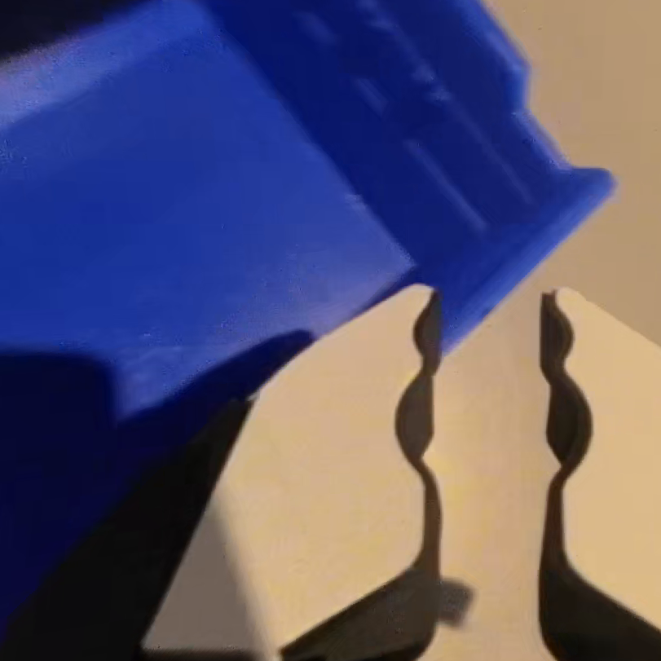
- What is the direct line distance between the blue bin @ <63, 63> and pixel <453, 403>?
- Estimated: 169 mm.
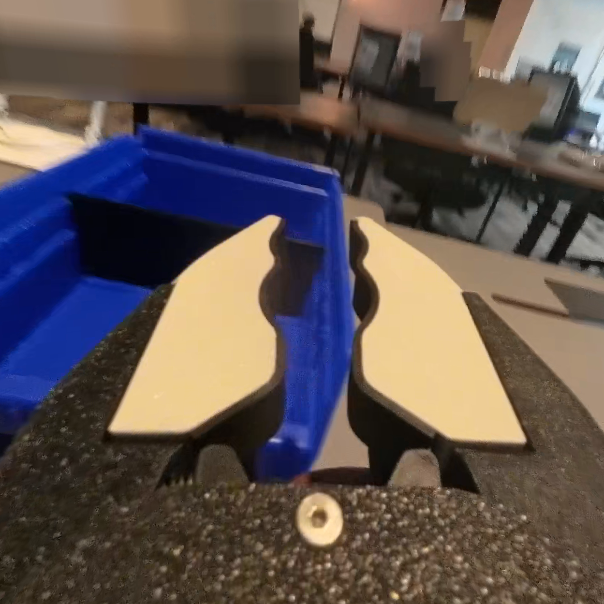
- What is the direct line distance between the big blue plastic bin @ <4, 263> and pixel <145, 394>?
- Estimated: 233 mm.
